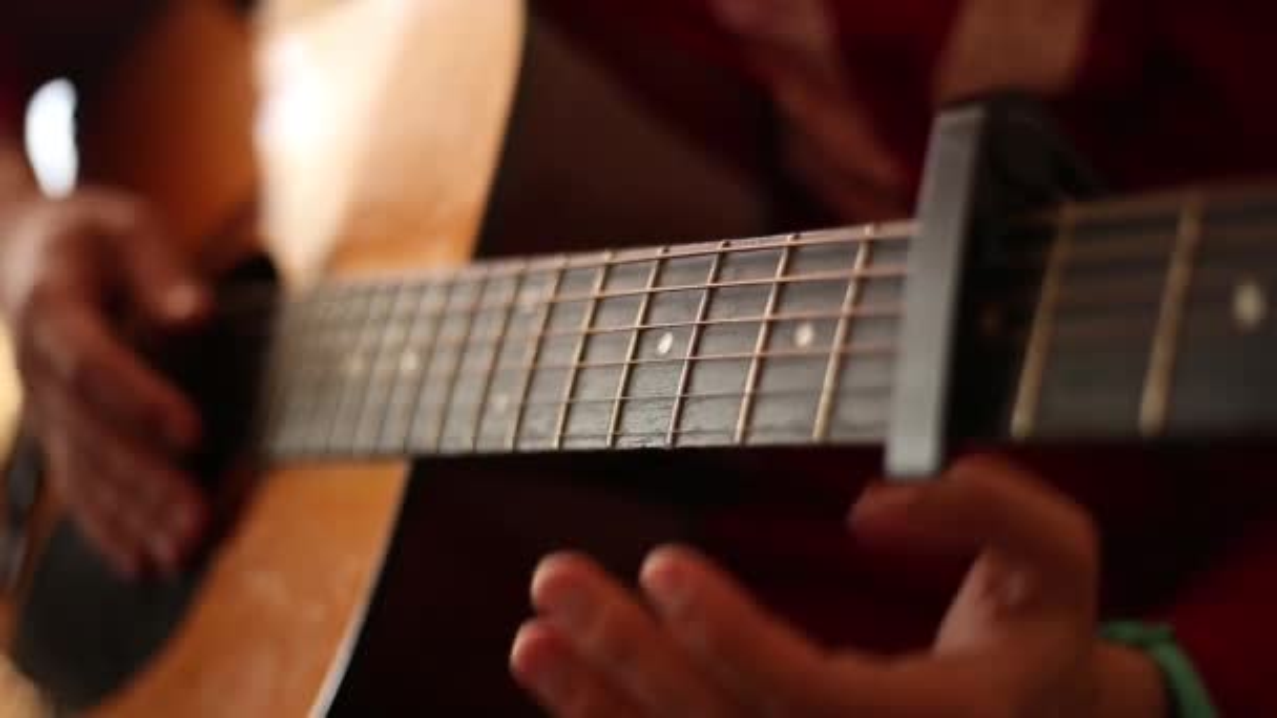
Query: Can you estimate how wide the fretboard at pixel <597, 349> actually is? No need to be exact.
Result: 2 inches
Query: Which is farther from the spot the photo was taken from, the fretboard at pixel <597, 349> or the metal fret wire at pixel <1170, 320>?
Result: The fretboard
Query: Guess the length of the metal fret wire at pixel <1170, 320>. No need to be exact.
Result: 2 inches
